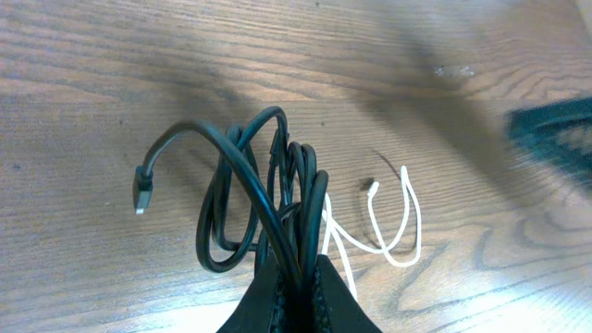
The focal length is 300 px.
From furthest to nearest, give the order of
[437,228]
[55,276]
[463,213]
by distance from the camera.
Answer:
[463,213]
[437,228]
[55,276]

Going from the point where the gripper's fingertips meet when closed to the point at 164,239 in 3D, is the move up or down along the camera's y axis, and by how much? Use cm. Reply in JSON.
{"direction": "down", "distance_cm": 2.3}

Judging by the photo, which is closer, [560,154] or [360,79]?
[560,154]

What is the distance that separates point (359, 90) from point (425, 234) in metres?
0.181

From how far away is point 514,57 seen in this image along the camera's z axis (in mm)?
510

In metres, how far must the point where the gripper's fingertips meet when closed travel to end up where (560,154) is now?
0.144

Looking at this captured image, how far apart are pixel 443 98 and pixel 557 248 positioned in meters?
0.270

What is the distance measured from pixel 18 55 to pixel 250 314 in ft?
0.931

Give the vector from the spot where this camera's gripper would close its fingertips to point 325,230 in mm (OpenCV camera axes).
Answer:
(27, 28, 194)

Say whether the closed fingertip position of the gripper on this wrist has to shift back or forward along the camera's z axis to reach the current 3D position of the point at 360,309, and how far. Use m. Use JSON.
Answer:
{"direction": "back", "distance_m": 0.031}

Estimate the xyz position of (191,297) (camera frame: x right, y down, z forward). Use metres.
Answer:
(-0.082, 0.101, 0.231)

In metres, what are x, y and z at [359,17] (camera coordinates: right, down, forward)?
(0.078, -0.192, 0.385)

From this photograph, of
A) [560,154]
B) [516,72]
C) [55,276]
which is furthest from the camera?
[516,72]

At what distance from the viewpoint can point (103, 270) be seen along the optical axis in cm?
21.2

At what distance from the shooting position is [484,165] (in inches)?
16.02

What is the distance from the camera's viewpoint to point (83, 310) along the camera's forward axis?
0.665ft

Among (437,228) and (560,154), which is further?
(437,228)

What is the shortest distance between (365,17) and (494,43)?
263 mm

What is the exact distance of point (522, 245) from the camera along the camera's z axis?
39.5 centimetres

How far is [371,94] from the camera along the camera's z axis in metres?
0.358

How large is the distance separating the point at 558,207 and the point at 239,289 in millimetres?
487

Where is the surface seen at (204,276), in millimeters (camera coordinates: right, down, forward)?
(-74, 87, 238)

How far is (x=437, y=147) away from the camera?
380 millimetres

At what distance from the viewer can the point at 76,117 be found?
23.0 cm

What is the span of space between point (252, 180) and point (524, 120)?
151 millimetres

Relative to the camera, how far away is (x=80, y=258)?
0.209 meters
